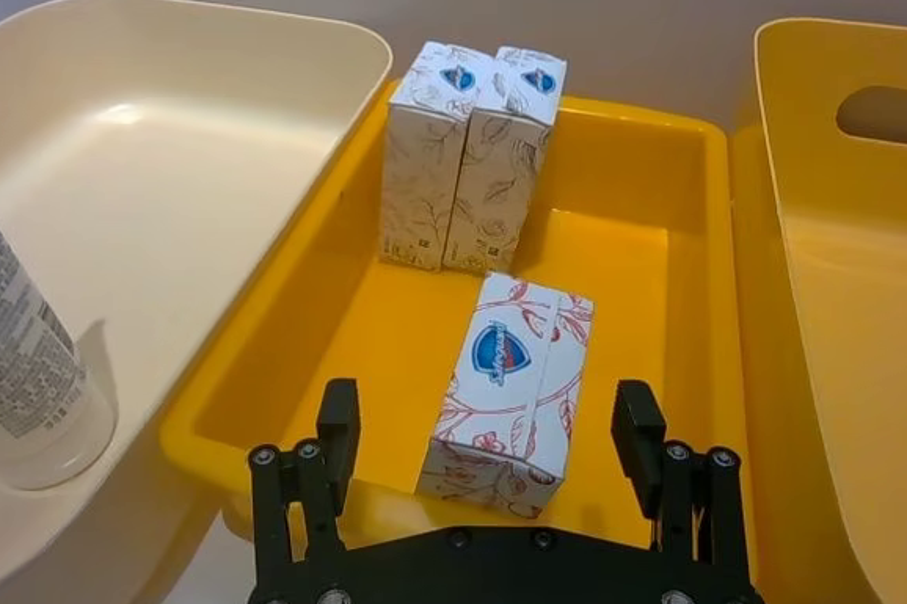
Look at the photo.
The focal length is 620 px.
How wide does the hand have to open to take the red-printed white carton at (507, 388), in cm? Roughly 3.4 cm.
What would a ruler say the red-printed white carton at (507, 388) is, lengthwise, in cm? Roughly 6.5 cm.
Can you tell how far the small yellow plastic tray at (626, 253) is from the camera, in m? Roughly 0.347 m.
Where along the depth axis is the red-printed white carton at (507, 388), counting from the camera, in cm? Roughly 16.4 cm.
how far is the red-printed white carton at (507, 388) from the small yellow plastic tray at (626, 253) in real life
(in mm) Roughly 206 mm.
